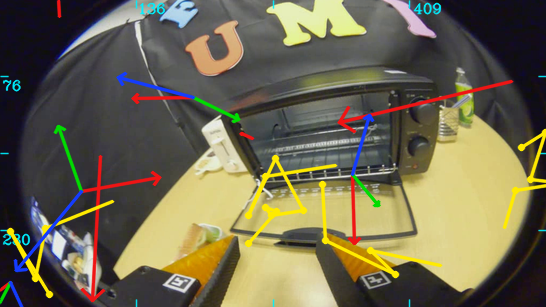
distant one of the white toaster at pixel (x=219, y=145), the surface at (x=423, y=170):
the white toaster at pixel (x=219, y=145)
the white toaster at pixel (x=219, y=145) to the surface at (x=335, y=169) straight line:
28.5 cm
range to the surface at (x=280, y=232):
25.1 cm
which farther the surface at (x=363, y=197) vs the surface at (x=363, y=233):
the surface at (x=363, y=197)
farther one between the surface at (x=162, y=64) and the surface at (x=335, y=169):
the surface at (x=162, y=64)
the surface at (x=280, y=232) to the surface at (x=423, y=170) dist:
28.5 cm
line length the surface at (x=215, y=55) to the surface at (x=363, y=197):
87.2 cm
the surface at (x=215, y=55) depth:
68.2 cm
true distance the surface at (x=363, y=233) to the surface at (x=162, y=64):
121.2 cm
